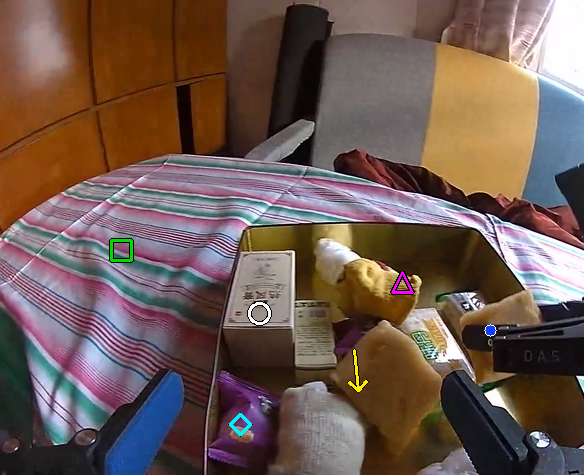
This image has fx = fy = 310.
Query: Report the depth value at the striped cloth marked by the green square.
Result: 38.5 centimeters
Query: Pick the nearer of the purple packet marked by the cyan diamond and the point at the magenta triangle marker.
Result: the purple packet marked by the cyan diamond
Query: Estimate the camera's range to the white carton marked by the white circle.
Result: 22.1 centimeters
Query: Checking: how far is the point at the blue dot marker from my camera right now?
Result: 16.6 centimeters
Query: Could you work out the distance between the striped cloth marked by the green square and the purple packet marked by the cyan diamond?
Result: 32.3 centimeters
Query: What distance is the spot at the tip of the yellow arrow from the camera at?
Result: 16.5 centimeters
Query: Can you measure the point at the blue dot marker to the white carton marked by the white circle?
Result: 16.4 centimeters
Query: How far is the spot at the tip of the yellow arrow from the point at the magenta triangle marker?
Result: 10.0 centimeters
